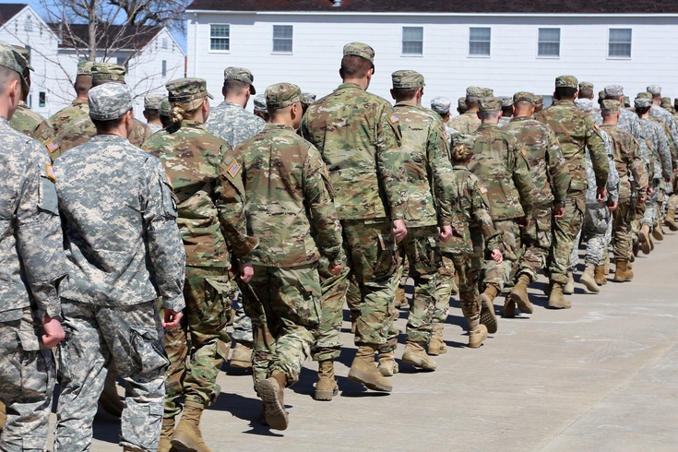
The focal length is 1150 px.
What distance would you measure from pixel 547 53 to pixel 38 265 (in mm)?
38116

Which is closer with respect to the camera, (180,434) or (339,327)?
(180,434)

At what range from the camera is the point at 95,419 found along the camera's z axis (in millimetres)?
7919

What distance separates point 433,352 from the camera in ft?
34.6

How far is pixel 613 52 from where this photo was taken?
135ft

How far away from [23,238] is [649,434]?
4.43 metres

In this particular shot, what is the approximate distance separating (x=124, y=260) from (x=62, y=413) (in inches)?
32.4

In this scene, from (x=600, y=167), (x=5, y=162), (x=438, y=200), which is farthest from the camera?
(x=600, y=167)

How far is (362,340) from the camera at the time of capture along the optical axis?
889 centimetres

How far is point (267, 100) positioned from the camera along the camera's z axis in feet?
25.8

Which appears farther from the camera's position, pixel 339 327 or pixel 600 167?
pixel 600 167

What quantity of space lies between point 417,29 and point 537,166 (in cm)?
3056

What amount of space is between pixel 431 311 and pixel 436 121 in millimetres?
1643

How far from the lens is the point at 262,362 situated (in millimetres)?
7582

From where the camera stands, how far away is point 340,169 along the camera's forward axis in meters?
8.74

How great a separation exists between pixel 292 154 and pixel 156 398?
2292 mm

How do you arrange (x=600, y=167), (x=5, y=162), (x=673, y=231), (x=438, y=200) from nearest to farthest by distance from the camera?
(x=5, y=162) < (x=438, y=200) < (x=600, y=167) < (x=673, y=231)

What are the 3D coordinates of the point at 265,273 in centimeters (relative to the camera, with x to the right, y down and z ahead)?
(-50, 32, 774)

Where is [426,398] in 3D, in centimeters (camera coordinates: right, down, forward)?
(66, 130, 867)

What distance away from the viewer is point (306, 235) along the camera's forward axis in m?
7.78

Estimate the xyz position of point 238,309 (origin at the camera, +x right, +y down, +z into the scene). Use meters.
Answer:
(-0.94, 0.78, 10.72)

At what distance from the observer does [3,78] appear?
5.20 meters
